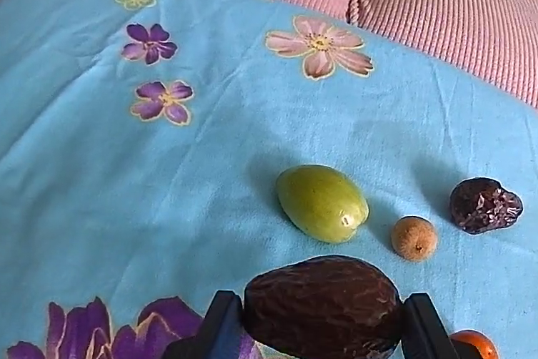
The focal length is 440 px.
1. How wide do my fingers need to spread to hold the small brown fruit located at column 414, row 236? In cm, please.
2.6 centimeters
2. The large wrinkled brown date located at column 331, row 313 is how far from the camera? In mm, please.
112 millimeters
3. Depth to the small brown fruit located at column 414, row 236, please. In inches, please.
9.4 inches
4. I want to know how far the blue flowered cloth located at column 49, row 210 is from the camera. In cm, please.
19.7 centimeters
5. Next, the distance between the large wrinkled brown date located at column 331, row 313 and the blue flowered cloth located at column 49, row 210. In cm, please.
16.7 centimeters
